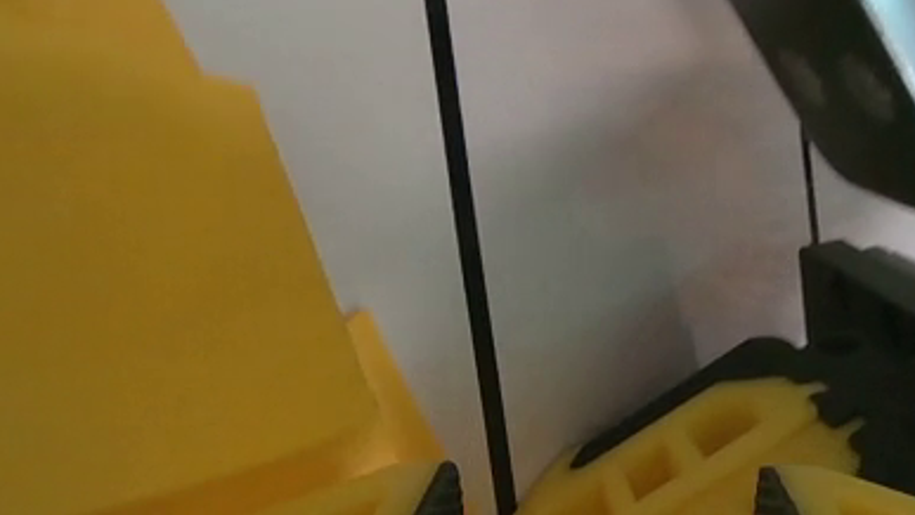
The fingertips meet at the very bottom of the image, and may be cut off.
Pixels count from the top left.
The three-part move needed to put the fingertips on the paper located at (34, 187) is 2.2 inches left, 1.2 inches up and 0.3 inches forward.
